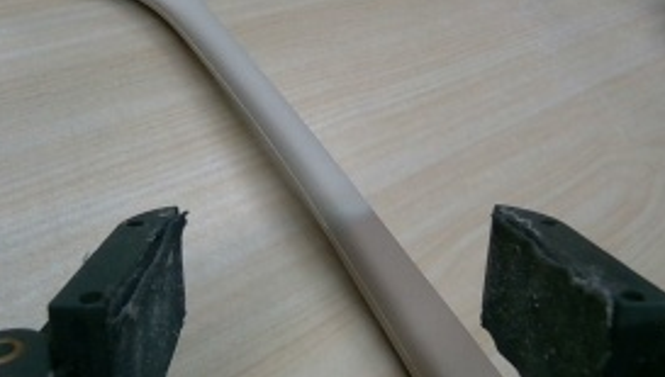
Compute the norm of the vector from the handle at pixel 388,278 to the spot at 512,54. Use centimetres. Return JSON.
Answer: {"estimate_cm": 15.6}
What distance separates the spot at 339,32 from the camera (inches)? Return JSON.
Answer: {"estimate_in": 8.6}
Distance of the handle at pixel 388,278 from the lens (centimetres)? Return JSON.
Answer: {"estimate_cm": 15.9}
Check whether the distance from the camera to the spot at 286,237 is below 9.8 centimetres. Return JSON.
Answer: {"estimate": false}
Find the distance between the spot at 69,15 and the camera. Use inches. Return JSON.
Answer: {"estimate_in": 6.6}
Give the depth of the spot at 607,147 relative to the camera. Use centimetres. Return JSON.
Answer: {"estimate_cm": 26.2}
